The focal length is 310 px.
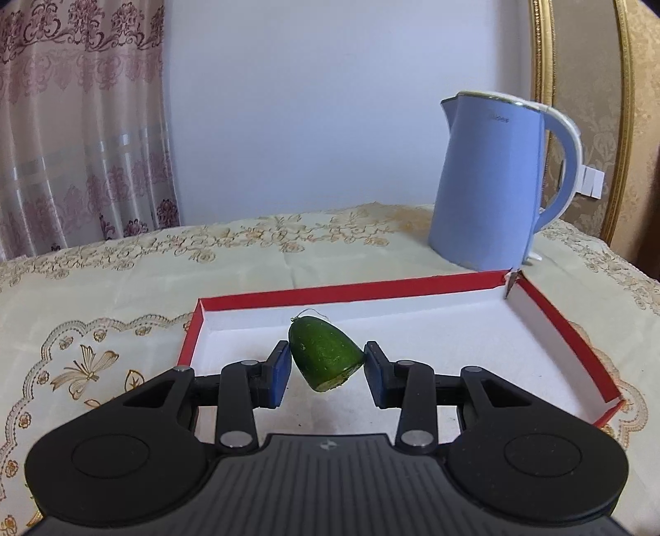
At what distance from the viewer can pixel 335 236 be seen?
0.448m

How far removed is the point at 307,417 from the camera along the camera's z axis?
0.190 meters

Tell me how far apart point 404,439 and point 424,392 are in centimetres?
2.3

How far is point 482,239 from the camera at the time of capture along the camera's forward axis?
1.171 feet

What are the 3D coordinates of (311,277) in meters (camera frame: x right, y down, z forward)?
(-0.019, 0.003, 0.345)

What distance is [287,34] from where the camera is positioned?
75.8cm

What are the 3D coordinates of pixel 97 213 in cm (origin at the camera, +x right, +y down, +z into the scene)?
(-75.4, -19.9, 78.8)

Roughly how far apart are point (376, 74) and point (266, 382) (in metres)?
0.955

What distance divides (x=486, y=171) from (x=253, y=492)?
38.2cm

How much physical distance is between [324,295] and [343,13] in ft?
3.019

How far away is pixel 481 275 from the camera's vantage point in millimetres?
290

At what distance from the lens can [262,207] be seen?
1.097 metres

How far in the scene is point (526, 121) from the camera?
279 mm

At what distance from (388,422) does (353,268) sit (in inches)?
8.22

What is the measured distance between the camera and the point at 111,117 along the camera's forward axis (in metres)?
0.747

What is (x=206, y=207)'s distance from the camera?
112.6 cm

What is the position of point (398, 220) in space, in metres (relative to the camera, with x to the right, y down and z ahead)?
(0.118, -0.091, 0.506)

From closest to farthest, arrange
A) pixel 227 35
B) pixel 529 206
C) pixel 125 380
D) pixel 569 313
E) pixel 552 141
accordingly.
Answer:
pixel 125 380
pixel 569 313
pixel 529 206
pixel 552 141
pixel 227 35

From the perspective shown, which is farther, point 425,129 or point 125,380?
point 425,129

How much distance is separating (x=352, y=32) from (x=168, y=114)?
2.376 ft

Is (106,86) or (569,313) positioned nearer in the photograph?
(569,313)

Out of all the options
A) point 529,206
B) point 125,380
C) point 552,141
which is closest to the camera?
point 125,380

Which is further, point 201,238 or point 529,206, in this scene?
point 201,238
